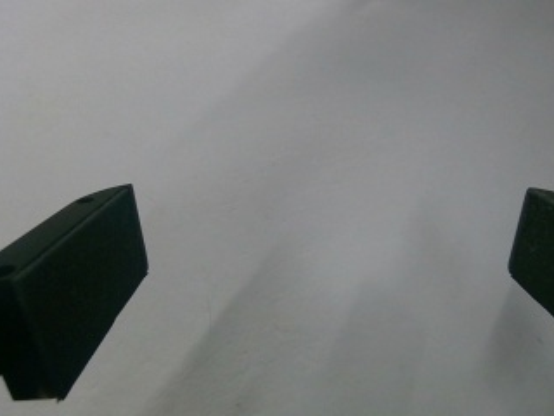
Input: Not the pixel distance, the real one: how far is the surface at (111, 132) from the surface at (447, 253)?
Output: 0.161 metres
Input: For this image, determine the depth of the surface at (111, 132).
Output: 0.188 metres
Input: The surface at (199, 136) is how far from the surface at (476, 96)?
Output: 0.130 metres
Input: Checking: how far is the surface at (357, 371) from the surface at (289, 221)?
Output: 0.059 metres
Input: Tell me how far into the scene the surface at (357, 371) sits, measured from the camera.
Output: 0.114 metres
